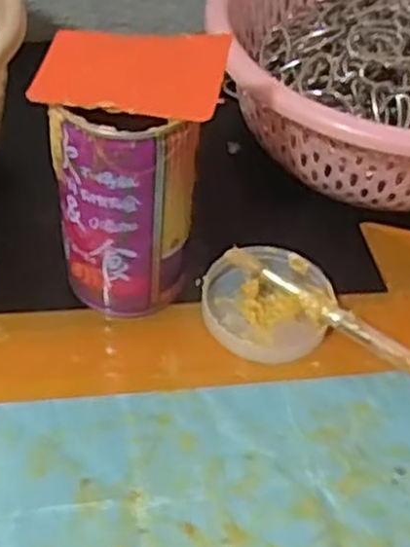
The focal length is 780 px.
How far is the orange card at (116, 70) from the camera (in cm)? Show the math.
Edges: (36, 72), (223, 78)
True size ≈ 8.1 cm
Apparent size = √((223 − 36)² + (78 − 72)²) = 187 px
Distance = focal length × true size / apparent size = 780 × 8.1 / 187 = 33.8 cm
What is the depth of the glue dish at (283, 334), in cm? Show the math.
Edges: (201, 300), (336, 300)
True size ≈ 7.0 cm
Apparent size = 336 − 201 = 135 px
Distance = focal length × true size / apparent size = 780 × 7.0 / 135 = 40.4 cm
